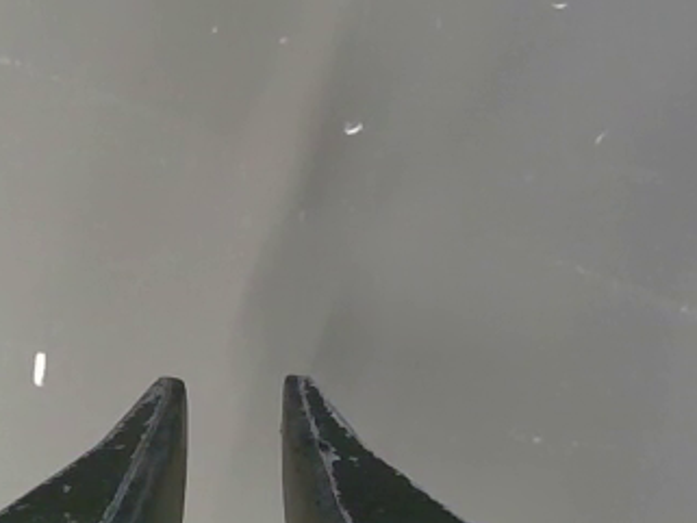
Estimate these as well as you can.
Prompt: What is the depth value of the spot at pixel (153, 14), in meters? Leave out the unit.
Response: 0.172

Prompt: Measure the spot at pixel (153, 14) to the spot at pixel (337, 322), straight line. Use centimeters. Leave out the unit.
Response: 7.5

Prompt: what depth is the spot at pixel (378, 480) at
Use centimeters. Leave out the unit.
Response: 9.8

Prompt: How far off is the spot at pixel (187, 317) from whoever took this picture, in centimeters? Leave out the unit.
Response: 18.5

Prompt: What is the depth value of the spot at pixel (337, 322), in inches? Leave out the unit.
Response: 7.2

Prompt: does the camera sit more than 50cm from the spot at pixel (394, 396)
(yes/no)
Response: no

